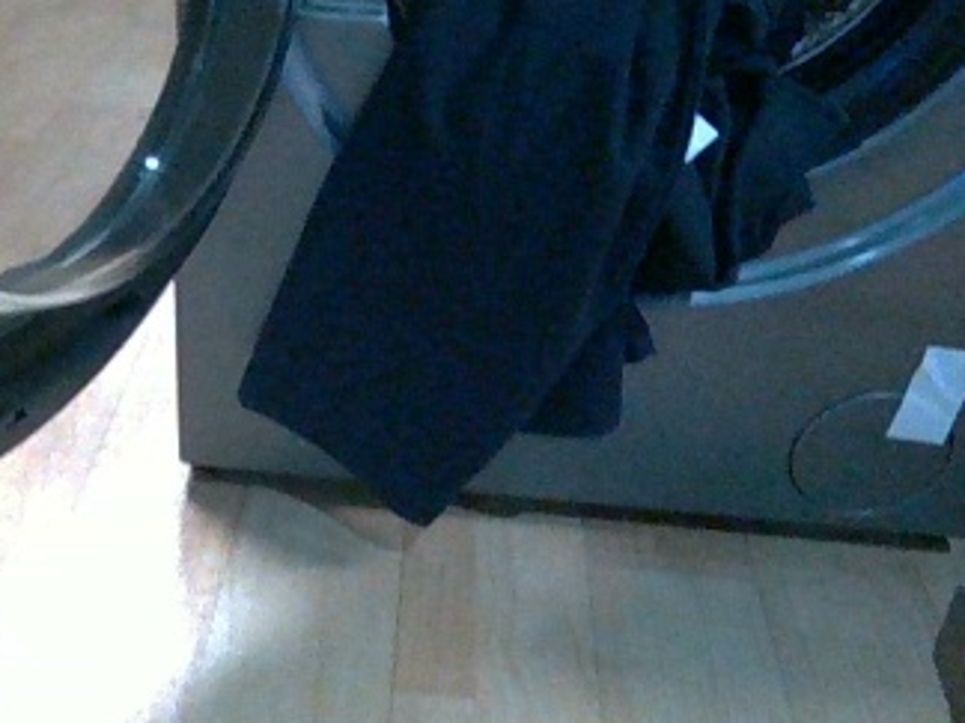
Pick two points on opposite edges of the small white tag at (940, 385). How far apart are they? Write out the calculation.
Real span ≈ 6.7 cm
Edge pixels: (914, 441), (958, 349)
Span in pixels = √((958 - 914)² + (441 - 349)²) = 102 px
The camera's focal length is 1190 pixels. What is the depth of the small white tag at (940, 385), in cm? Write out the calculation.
Distance from the camera = focal length · real span / span in pixels = 1190 · 6.7 / 102 = 78.2 cm
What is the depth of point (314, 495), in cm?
93.5
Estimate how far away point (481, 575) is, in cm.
88.5
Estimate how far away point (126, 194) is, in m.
0.626
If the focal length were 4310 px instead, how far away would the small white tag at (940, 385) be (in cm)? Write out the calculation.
Distance from the camera = focal length · real span / span in pixels = 4310 · 6.7 / 102 = 283.1 cm
